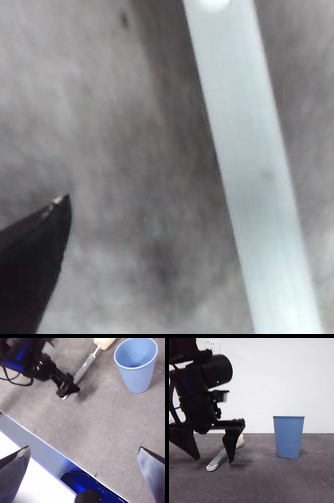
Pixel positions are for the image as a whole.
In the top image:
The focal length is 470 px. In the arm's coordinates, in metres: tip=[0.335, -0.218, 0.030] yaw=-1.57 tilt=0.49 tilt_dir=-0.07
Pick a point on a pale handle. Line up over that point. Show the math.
Pale handle: at (237, 128)
Going straight down, the gripper lands at: (226, 225)
Gap right in the image: about 0.003 m
Gap up in the image: about 0.027 m
Image right, in the arm's axes = (cos(yaw), sin(yaw)) = (cos(-1.57), sin(-1.57)) = (0.001, -1.000)
Image up, in the arm's axes = (-sin(yaw), cos(yaw)) = (1.000, 0.001)
Move = gap right * image right + gap up * image up = 0.003 * (0.001, -1.000) + 0.027 * (1.000, 0.001) = (0.027, -0.003) m
New position = tip + move = (0.335, -0.218) + (0.027, -0.003) = (0.362, -0.221) m
Distance to move = sqrt(0.027^2 + (-0.003)^2) = 0.027 m
Already lined up (within 0.02 m)? 0.027 >= 0.02, so no
